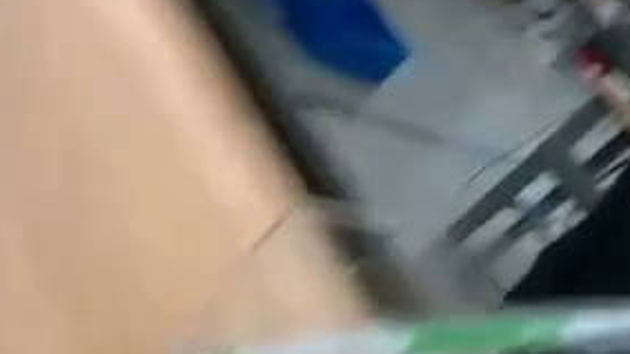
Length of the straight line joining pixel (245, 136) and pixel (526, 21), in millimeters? 4807 millimeters
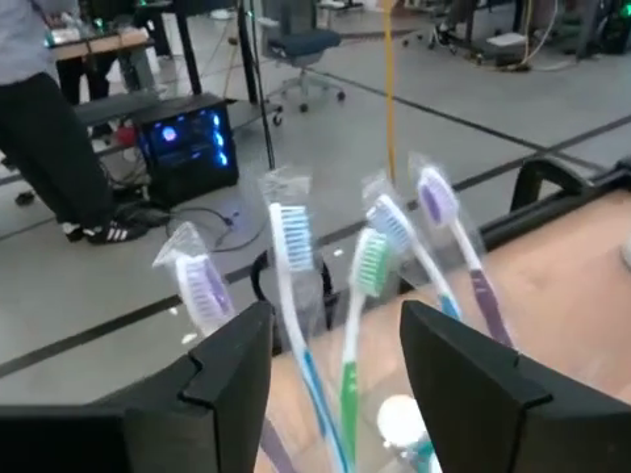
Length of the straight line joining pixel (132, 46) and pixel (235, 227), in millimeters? 1053 millimeters
